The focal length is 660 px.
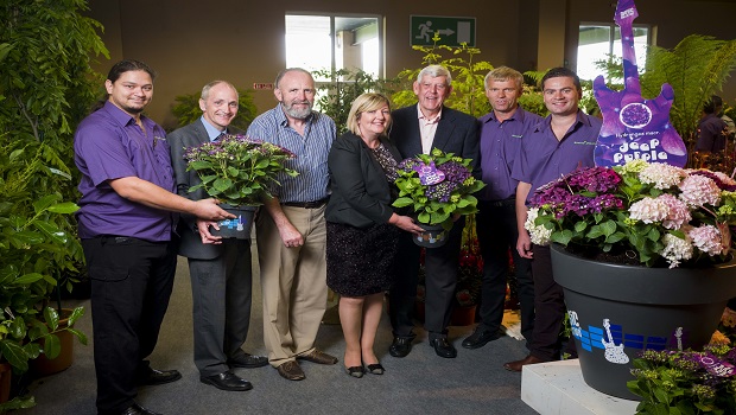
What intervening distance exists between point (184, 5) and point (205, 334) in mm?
6886

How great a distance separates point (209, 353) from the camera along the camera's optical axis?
10.9 feet

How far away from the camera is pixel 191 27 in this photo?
910cm

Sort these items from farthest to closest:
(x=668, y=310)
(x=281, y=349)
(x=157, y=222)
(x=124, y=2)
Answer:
(x=124, y=2)
(x=281, y=349)
(x=157, y=222)
(x=668, y=310)

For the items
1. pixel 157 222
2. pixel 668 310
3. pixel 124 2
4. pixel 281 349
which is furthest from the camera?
pixel 124 2

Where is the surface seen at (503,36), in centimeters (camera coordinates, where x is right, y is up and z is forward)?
(214, 270, 1039)

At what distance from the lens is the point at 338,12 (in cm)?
970

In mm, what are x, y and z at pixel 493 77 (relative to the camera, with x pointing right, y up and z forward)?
(709, 736, 3738)

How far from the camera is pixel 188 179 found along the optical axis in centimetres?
305

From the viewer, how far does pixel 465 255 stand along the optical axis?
4445 mm

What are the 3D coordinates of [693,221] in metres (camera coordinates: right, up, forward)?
(1.14, -0.05, 2.31)

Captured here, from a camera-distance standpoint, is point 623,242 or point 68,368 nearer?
point 623,242

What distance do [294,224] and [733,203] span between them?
1988mm

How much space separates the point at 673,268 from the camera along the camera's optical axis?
85.2 inches

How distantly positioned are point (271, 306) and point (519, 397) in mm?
1329

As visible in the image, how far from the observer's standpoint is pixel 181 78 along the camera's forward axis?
30.0 ft

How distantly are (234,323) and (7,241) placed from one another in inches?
62.5

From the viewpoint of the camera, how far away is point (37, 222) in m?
2.06

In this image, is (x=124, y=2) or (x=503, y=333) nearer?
(x=503, y=333)

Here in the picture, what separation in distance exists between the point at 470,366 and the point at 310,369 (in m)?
0.87

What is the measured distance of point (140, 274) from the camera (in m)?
2.84

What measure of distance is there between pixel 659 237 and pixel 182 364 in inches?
102

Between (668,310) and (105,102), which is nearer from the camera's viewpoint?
(668,310)
